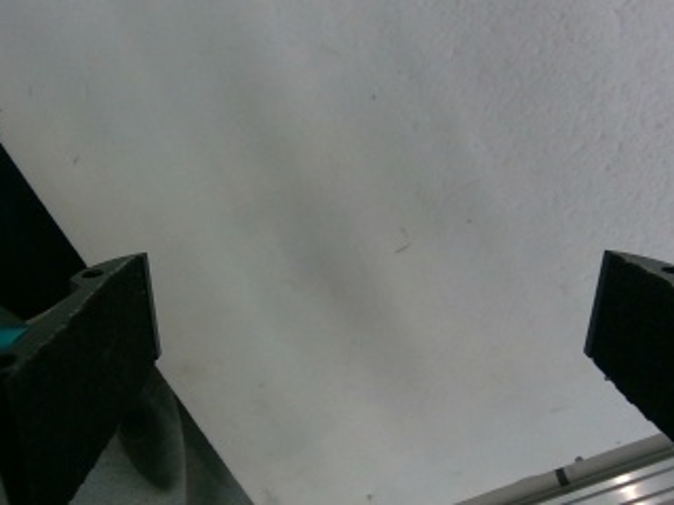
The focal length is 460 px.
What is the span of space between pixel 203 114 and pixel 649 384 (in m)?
0.13

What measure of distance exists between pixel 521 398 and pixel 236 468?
110 mm

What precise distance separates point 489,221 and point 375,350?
0.06m

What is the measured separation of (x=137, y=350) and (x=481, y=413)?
12.7 cm

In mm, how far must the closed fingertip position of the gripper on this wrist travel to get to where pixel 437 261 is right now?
49

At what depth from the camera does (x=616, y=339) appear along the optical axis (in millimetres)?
91

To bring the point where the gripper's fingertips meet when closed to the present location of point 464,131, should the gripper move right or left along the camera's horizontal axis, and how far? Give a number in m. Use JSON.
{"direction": "right", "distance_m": 0.034}

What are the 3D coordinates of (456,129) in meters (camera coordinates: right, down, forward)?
(0.036, -0.038, 0.141)

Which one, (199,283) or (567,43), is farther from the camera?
(199,283)

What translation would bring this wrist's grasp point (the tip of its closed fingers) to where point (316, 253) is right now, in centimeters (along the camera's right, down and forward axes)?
(-1.2, -0.6, 4.0)

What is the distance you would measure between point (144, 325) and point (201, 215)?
0.06 m

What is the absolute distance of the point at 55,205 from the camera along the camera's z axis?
0.488 feet

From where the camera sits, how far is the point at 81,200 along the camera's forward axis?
14.8 centimetres

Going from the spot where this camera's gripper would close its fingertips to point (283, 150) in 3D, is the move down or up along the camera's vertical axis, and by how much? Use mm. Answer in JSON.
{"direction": "up", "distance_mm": 39}

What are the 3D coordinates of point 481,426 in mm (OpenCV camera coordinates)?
(53, 64, 170)

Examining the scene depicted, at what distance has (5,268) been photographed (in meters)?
0.16

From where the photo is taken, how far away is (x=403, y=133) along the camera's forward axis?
0.14 meters

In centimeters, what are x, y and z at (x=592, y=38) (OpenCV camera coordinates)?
(7.4, -6.2, 13.4)

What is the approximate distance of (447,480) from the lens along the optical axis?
177mm

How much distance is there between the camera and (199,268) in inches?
6.07

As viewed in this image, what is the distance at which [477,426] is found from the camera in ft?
0.56

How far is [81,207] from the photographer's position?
0.15 m

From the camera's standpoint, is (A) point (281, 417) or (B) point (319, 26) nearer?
(B) point (319, 26)

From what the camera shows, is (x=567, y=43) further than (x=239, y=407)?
No

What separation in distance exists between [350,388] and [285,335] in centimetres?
3.1
